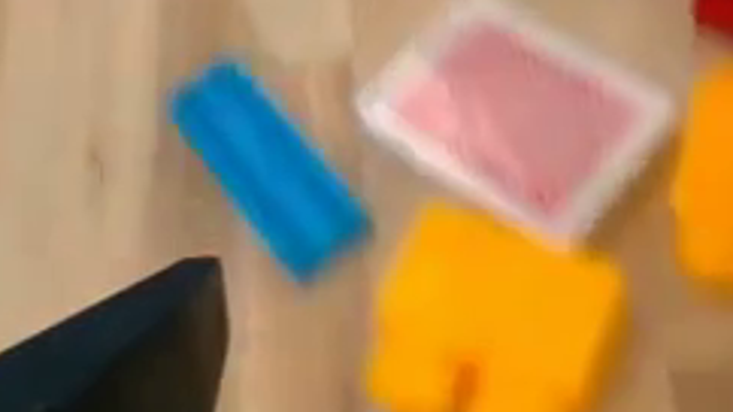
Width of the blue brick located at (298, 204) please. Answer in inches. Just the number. 1.3
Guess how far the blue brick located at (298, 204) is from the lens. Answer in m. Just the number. 0.333
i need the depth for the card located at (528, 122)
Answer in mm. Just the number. 346
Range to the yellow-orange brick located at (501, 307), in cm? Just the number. 27.5
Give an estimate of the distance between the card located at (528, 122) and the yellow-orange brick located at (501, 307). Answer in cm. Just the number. 8.9
